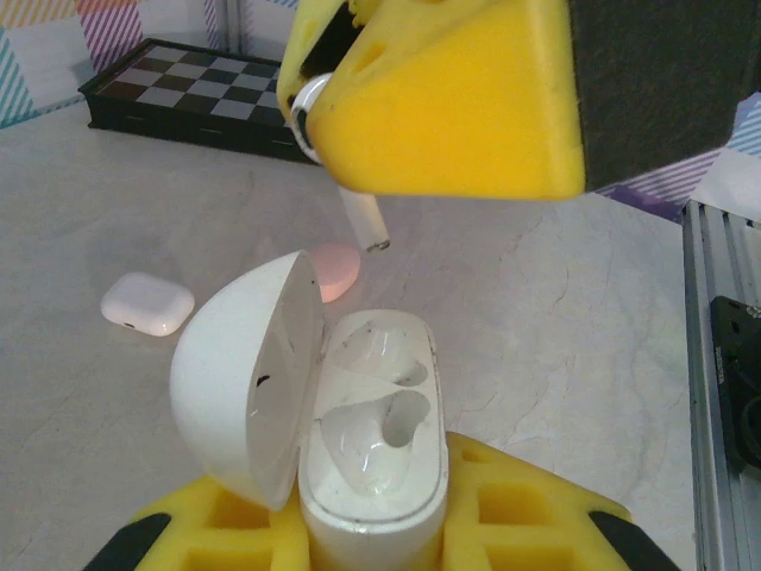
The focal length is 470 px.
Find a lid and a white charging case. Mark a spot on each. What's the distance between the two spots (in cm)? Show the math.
Lid: at (244, 380), depth ≈ 5.2 cm
White charging case: at (375, 488), depth ≈ 5.8 cm
Offset across the image ≈ 2.1 cm
Depth offset = 5.8 − 5.2 = 0.6 cm
Distance = √(offset across the image² + depth offset²) = √(2.1² + 0.6²) = 2.2 cm
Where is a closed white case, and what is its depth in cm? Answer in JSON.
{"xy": [148, 303], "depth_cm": 32.7}
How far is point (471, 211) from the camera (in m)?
0.52
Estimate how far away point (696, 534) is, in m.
0.29
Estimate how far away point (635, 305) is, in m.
0.44
